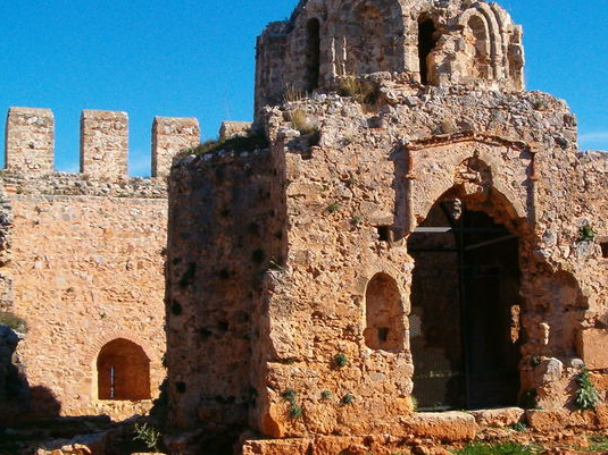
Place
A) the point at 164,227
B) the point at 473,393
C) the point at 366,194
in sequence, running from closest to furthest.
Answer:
the point at 366,194 < the point at 473,393 < the point at 164,227

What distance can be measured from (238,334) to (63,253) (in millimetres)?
9373

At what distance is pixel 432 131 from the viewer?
43.9 ft

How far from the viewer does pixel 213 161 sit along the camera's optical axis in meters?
13.9

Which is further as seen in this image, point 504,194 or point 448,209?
point 448,209

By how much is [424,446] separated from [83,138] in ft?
40.9

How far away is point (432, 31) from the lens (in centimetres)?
1595

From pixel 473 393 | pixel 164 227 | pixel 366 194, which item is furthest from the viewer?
pixel 164 227

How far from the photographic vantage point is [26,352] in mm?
21053

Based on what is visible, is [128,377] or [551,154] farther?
[128,377]

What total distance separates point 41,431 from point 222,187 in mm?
6477

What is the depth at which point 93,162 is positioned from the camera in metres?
22.2

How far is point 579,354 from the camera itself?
1369cm

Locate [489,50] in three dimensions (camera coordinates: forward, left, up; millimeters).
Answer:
(15494, -2893, 2771)

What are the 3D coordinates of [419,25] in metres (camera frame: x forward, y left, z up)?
(16.00, -1.86, 3.25)

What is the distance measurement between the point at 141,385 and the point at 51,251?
3.64 m

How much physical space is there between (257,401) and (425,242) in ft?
18.7

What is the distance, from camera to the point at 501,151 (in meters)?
13.6

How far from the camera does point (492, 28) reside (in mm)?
15489

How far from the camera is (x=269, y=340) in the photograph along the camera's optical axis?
40.2ft

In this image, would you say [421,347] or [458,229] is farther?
[421,347]

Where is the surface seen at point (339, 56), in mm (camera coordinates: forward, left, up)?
(15421, -544, 2650)

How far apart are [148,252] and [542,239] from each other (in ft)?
36.5
